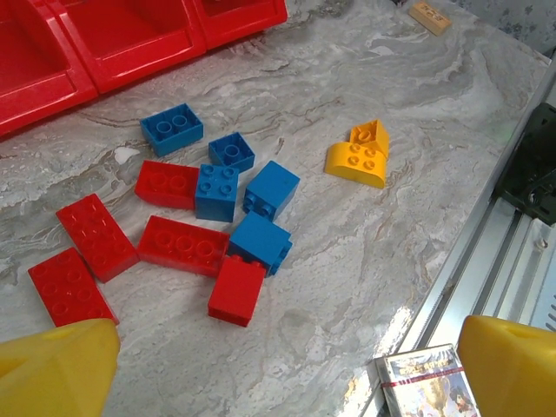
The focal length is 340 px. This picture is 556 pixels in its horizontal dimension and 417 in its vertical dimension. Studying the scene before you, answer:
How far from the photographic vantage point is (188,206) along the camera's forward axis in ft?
0.949

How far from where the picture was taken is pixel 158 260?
0.258 m

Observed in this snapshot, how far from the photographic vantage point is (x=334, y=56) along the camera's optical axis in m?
0.441

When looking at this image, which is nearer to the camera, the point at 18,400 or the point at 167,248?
the point at 18,400

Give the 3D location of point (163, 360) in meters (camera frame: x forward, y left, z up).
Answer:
(0.239, 0.084, -0.107)

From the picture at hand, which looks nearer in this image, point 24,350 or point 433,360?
point 24,350

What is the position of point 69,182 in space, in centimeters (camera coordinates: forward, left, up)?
(29.1, 18.3, 2.3)

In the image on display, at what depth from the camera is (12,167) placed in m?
0.288

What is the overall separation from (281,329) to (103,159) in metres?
0.218

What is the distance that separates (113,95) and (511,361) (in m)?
0.380

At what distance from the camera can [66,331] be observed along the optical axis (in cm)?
8.2

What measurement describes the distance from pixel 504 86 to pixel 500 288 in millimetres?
318

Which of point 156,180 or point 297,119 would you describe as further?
point 297,119

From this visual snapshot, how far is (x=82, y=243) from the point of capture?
9.71 inches

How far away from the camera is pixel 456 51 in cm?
50.2

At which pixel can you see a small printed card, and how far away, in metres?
(426, 387), 0.243 metres

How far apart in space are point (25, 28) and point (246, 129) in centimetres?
24.1

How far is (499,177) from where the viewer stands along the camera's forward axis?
39.1 cm
